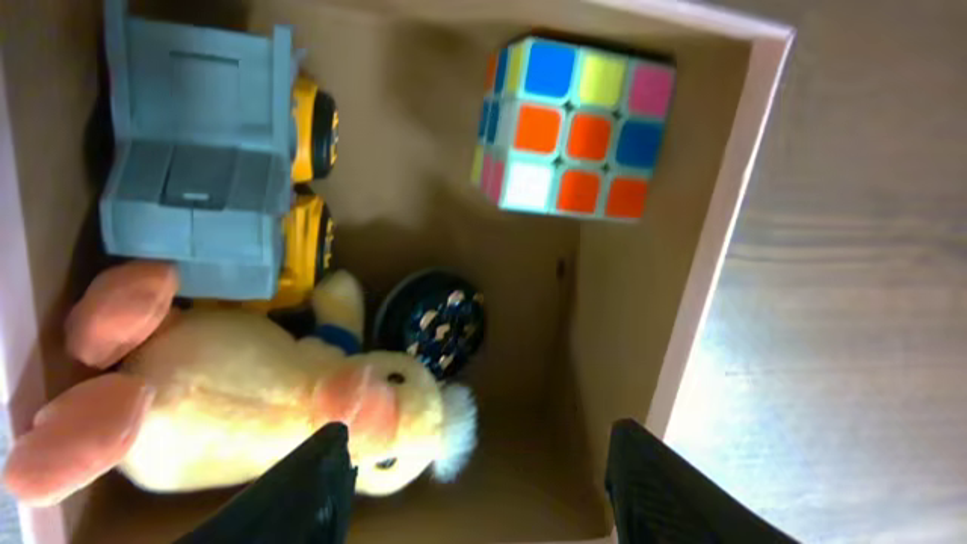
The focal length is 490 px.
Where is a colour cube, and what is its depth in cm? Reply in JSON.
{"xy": [574, 129], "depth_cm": 16.8}
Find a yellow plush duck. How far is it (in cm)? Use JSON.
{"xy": [242, 416], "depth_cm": 15.5}
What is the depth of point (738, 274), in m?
0.273
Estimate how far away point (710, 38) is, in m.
0.138
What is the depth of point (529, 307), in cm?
25.2
